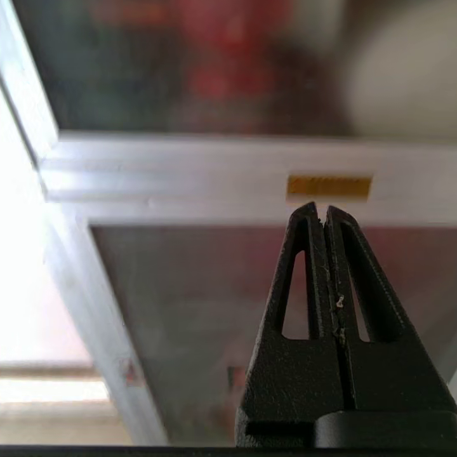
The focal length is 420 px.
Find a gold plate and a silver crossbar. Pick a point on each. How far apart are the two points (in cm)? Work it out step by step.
Gold plate: at (329, 186), depth ~ 46.1 cm
Silver crossbar: at (197, 172), depth ~ 44.6 cm
Offset in the image plane ~ 14.4 cm
Depth offset = 46.1 - 44.6 = 1.5 cm
Distance = sqrt(offset in the image plane**2 + depth offset**2) = sqrt(14.4**2 + 1.5**2) = 14.5 cm
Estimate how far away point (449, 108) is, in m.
0.409
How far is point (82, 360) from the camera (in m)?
1.073
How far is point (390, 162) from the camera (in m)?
0.446
